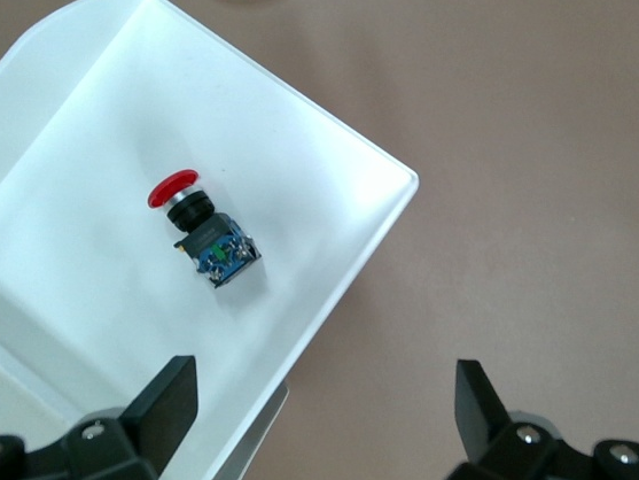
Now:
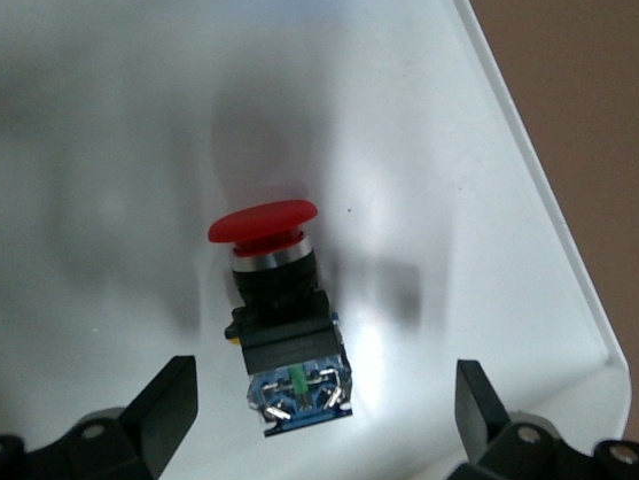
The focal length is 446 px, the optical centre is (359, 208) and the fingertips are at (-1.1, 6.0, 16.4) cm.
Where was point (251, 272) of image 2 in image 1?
[172, 208]
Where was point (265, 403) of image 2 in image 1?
[208, 272]
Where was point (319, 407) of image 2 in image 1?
[235, 261]
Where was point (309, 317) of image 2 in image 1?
[208, 217]
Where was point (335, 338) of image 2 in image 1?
[223, 221]
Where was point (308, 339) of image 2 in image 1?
[211, 228]
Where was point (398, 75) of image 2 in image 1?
[216, 93]
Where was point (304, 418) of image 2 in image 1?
[230, 270]
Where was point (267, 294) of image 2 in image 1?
[183, 215]
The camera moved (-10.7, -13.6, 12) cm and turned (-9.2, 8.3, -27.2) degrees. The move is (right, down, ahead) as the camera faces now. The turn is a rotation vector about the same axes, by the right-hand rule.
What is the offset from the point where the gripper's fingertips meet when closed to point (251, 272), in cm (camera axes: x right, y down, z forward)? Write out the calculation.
Match in image 1: (172, 208)
Lens distortion: small
Without the rotation = (172, 208) rotated by (9.2, -8.3, 27.2) degrees = (127, 24)
Shift in y = 24 - 272 = -248 px
Pixels from centre = 24 - 208 = -184 px
Depth = (focal length * move down - pixels from centre * move ahead) / shift = (446 * (-13.6) - (-184) * 12) / (-248) = (-6065.6 - (-2208)) / (-248) = -3857.6 / (-248) = 15.6 cm
Right of the camera = (x - centre x) * depth / focal length = (251 - 359) * 15.6 / 446 = -3.8 cm
Down from the camera = (y - centre y) * depth / focal length = (272 - 208) * 15.6 / 446 = 2.2 cm
Offset = (right, down, depth) - fingertips = (-3.8, 2.2, 15.6) - (-1.1, 6.0, 16.4) = (-2.7, -3.8, -0.8) cm
Between the fingers? no
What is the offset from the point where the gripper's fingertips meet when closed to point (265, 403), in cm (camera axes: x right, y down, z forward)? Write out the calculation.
Match in image 1: (208, 272)
Lens distortion: small
Without the rotation = (208, 272) rotated by (9.2, -8.3, 27.2) degrees = (137, 107)
Shift in y = 107 - 403 = -296 px
Pixels from centre = 107 - 208 = -101 px
Depth = (focal length * move down - pixels from centre * move ahead) / shift = (446 * (-13.6) - (-101) * 12) / (-296) = (-6065.6 - (-1212)) / (-296) = -4853.6 / (-296) = 16.4 cm
Right of the camera = (x - centre x) * depth / focal length = (265 - 359) * 16.4 / 446 = -3.5 cm
Down from the camera = (y - centre y) * depth / focal length = (403 - 208) * 16.4 / 446 = 7.2 cm
Offset = (right, down, depth) - fingertips = (-3.5, 7.2, 16.4) - (-1.1, 6.0, 16.4) = (-2.4, 1.2, 0.0) cm
Between the fingers? maybe
